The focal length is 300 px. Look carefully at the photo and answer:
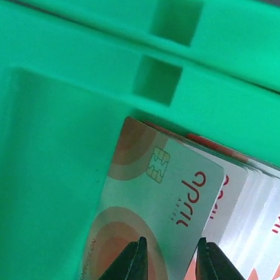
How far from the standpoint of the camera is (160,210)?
0.337ft

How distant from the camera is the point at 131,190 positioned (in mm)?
114

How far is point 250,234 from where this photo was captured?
0.094 metres

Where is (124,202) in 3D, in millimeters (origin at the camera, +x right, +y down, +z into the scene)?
(-6, 24, 116)

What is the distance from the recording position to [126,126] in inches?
4.63

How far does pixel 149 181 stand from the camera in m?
0.108

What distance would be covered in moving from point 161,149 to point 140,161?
1.1 cm

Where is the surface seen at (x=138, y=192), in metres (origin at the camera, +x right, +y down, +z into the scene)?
(0.000, 0.020, 0.111)

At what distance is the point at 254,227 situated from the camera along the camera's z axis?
3.69 inches

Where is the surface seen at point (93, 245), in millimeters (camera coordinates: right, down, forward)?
(-19, 44, 125)

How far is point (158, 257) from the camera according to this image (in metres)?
0.101

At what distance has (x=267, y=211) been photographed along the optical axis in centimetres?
9.5

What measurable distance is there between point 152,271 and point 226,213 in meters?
0.035

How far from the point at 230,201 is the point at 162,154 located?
28 mm

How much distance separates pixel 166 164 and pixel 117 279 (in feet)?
0.151

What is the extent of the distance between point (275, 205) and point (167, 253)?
1.57 inches

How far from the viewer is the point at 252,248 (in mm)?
95
